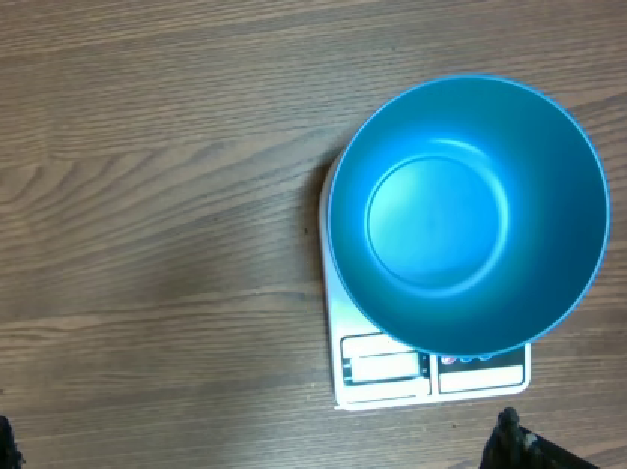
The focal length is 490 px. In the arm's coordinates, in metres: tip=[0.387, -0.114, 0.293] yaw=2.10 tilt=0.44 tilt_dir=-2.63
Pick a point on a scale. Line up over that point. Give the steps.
Scale: at (387, 376)
Spot straight below the gripper: (252, 306)
Error right in the image ≈ 0.105 m
Error up in the image ≈ -0.052 m
Image right, in the arm's axes = (cos(yaw), sin(yaw)) = (cos(2.10), sin(2.10)) = (-0.505, 0.863)
Image up, in the arm's axes = (-sin(yaw), cos(yaw)) = (-0.863, -0.505)
Move = error right · image right + error up · image up = 0.105 · (-0.505, 0.863) + (-0.052) · (-0.863, -0.505) = (-0.008, 0.117) m
Target = tip + move = (0.387, -0.114) + (-0.008, 0.117) = (0.379, 0.003) m
Length of the move = √((-0.008)² + 0.117²) = 0.117 m
Lined up to begin with (within 0.02 m)? 0.117 ≥ 0.02, so no
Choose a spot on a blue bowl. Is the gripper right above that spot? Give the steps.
Blue bowl: at (471, 196)
Spot straight below the gripper: (252, 306)
Error right in the image ≈ 0.159 m
Error up in the image ≈ 0.085 m
Image right, in the arm's axes = (cos(yaw), sin(yaw)) = (cos(2.10), sin(2.10)) = (-0.505, 0.863)
Image up, in the arm's axes = (-sin(yaw), cos(yaw)) = (-0.863, -0.505)
Move = error right · image right + error up · image up = 0.159 · (-0.505, 0.863) + 0.085 · (-0.863, -0.505) = (-0.154, 0.094) m
Target = tip + move = (0.387, -0.114) + (-0.154, 0.094) = (0.233, -0.020) m
Length of the move = √((-0.154)² + 0.094²) = 0.180 m
Lined up (within 0.02 m)? 0.180 ≥ 0.02, so no
